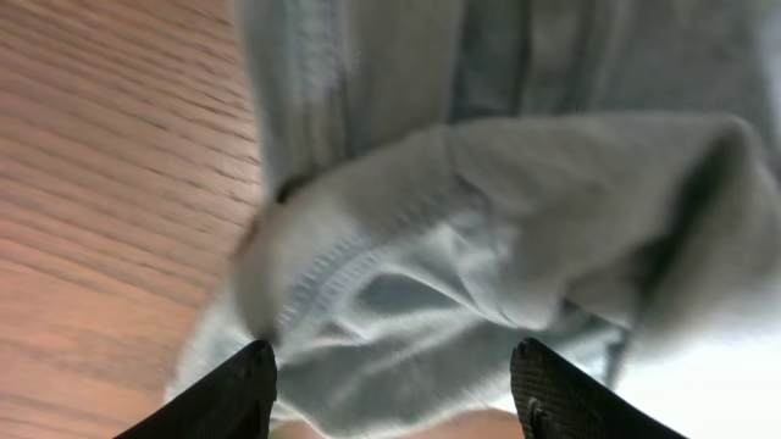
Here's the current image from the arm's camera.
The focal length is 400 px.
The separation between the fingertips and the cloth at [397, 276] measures 20 millimetres.
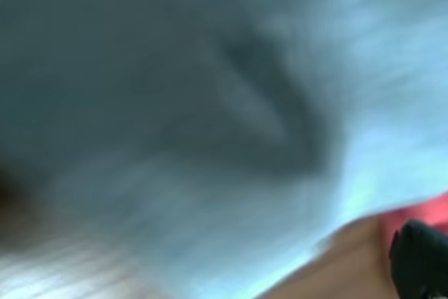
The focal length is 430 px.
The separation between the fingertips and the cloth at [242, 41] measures 54 millimetres.
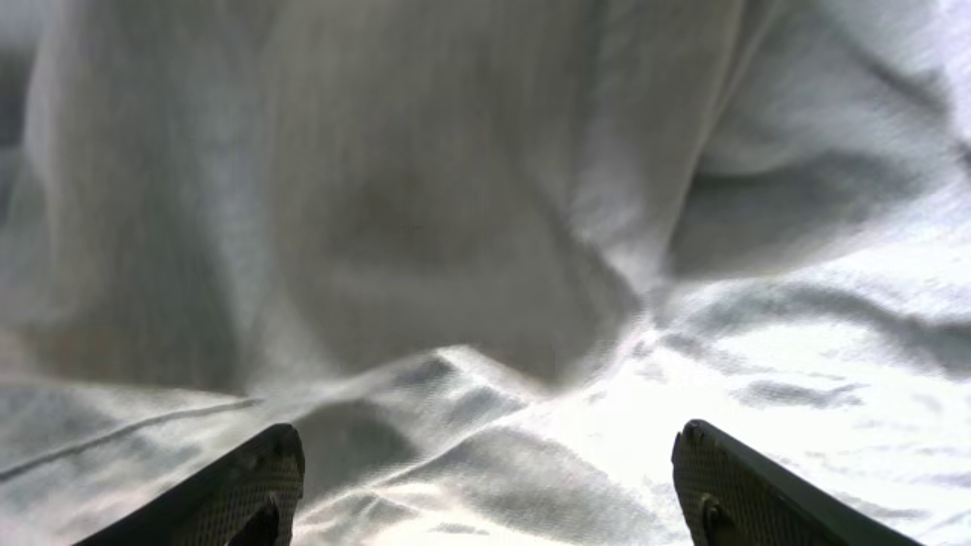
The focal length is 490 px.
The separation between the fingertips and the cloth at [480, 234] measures 44 millimetres.
